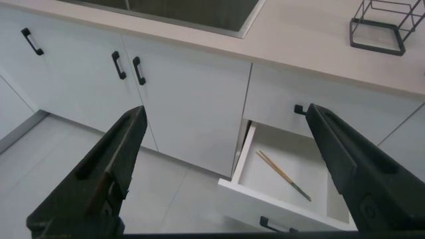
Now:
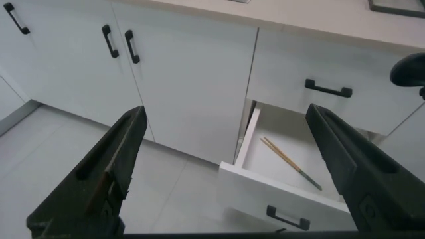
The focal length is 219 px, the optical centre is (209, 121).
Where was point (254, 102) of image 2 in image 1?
[250, 121]
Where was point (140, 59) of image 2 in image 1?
[146, 81]
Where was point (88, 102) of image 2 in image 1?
[95, 114]
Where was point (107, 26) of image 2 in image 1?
[116, 52]
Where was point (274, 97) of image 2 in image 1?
[267, 118]
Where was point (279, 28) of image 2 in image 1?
[270, 65]
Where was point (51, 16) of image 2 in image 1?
[65, 42]
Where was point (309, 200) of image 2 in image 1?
[296, 214]
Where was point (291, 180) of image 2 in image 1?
[283, 191]
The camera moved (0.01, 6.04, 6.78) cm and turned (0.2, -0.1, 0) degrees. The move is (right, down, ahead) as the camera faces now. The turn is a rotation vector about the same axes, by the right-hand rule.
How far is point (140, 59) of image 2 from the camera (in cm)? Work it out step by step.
Match in image 1: (146, 81)
Lens distortion: small
Without the rotation = (146, 81) rotated by (-0.2, 0.1, 0) degrees = (146, 82)
Shift in y = 82 − 59 = 23 px
Pixels from centre = 82 − 121 = -39 px
Depth = (focal length × move down − pixels from centre × move ahead) / shift = (219 × 6.04 − (-39) × 6.78) / 23 = (1322.76 − (-264.42)) / 23 = 1587.18 / 23 = 69.0 cm
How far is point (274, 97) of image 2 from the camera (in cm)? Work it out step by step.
Match in image 1: (267, 118)
Lens distortion: small
Without the rotation = (267, 118) rotated by (-0.2, 0.1, 0) degrees = (267, 119)
Shift in y = 119 − 97 = 22 px
Pixels from centre = 119 − 121 = -2 px
Depth = (focal length × move down − pixels from centre × move ahead) / shift = (219 × 6.04 − (-2) × 6.78) / 22 = (1322.76 − (-13.56)) / 22 = 1336.32 / 22 = 60.7 cm
